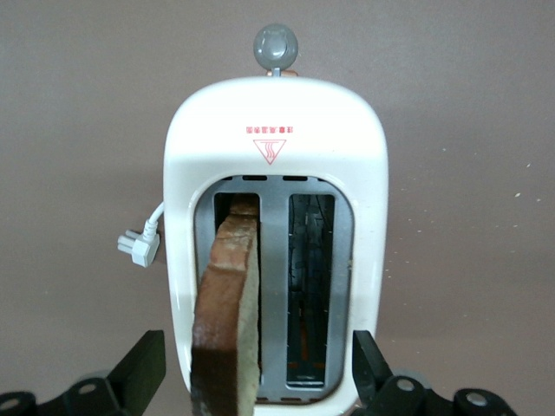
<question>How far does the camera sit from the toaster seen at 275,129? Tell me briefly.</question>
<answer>The camera sees the toaster seen at 275,129 at a depth of 17.1 centimeters.</answer>
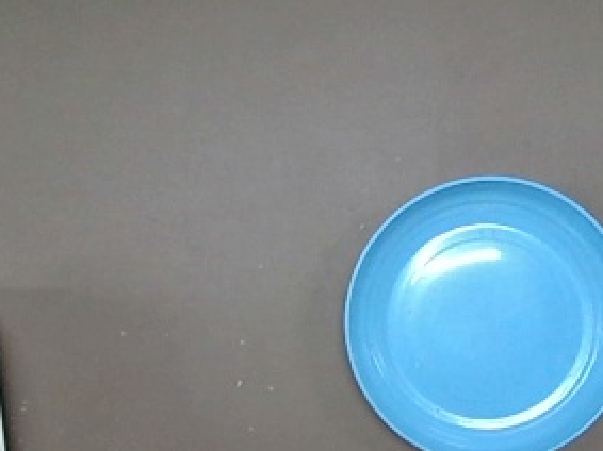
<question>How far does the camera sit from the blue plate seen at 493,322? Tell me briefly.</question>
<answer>The camera sees the blue plate seen at 493,322 at a depth of 57.3 centimeters.</answer>
